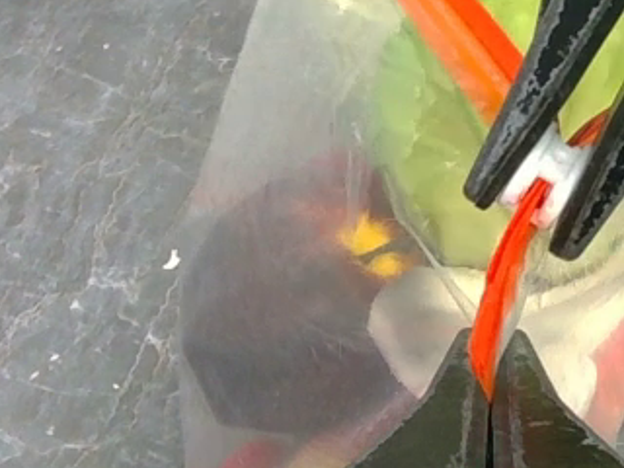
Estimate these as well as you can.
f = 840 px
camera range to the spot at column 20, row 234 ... 17.5 inches
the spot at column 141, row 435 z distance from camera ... 14.8 inches
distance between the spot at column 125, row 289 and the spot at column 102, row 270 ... 0.7 inches
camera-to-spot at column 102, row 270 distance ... 16.7 inches
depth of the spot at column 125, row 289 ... 16.4 inches
